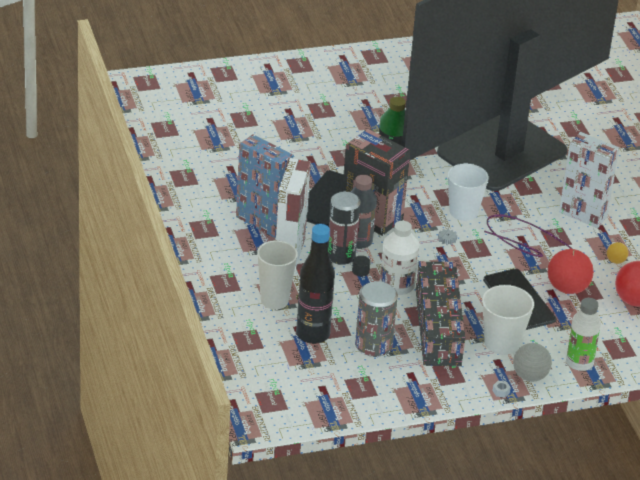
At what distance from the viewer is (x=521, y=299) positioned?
408.2 cm

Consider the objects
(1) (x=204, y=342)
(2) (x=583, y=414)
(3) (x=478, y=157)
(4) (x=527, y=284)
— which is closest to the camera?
(1) (x=204, y=342)

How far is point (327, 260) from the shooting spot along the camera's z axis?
3985mm

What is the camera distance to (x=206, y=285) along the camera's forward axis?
4183 mm

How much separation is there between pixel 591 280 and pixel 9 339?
1.723 m

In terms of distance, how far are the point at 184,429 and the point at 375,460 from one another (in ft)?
3.849

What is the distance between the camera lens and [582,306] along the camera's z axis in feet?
13.105

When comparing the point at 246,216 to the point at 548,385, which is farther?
the point at 246,216

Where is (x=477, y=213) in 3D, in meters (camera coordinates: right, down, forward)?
(0.295, -0.050, 4.380)

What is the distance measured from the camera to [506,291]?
4.086 m

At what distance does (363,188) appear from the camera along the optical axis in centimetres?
421.7

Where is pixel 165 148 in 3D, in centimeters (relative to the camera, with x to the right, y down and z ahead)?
(-29.7, -17.6, 449.4)

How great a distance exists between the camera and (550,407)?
400.3 centimetres

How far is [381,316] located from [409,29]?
263.7 cm

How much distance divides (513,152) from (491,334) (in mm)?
571

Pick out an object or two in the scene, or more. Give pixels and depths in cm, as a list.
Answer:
- ball (532, 362): 399.0 cm
- box (383, 174): 424.0 cm

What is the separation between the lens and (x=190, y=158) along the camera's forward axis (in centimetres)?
447.3

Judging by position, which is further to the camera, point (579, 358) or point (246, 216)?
point (246, 216)
